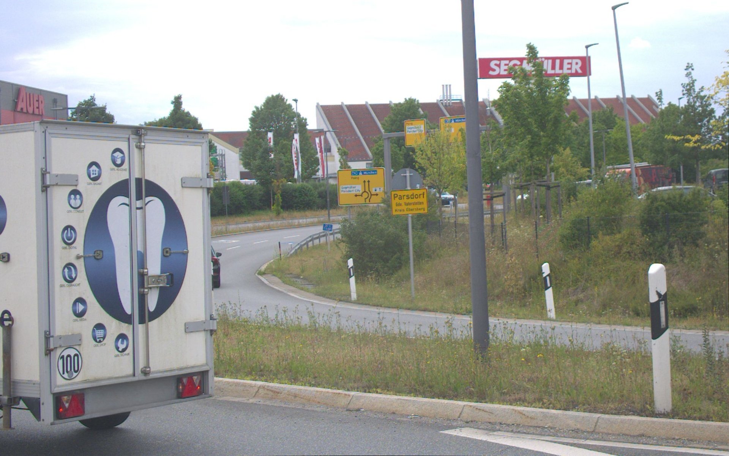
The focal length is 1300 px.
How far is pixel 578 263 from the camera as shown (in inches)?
1216

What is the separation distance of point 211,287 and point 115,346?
81 cm

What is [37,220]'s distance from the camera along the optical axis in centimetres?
761

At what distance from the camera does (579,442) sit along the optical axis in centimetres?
841

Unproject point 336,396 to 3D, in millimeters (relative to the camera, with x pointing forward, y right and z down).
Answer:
(10289, -206, 1363)

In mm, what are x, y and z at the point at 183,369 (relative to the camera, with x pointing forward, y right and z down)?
(7989, -1095, 894)

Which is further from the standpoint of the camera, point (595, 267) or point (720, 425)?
point (595, 267)

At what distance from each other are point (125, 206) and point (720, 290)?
1973cm

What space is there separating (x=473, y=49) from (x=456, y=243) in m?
32.6

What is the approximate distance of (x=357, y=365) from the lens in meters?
12.2

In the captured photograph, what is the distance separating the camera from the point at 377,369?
11.4 m

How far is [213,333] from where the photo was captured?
8.19 m

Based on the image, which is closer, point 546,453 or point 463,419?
point 546,453

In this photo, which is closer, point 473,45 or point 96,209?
point 96,209

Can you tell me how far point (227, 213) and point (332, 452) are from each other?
1670 millimetres

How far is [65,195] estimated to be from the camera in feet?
24.5

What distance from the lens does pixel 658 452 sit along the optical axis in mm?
8063

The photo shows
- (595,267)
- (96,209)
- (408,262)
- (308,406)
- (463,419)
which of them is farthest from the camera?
(408,262)

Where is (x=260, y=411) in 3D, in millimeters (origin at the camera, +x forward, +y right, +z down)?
(10246, -800, 1473)

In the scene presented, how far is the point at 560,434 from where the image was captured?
868 cm

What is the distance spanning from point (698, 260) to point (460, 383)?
18035mm

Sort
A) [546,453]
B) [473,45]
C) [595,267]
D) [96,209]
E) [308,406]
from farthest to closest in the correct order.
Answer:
[595,267], [473,45], [308,406], [546,453], [96,209]

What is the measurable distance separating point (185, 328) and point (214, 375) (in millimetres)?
436
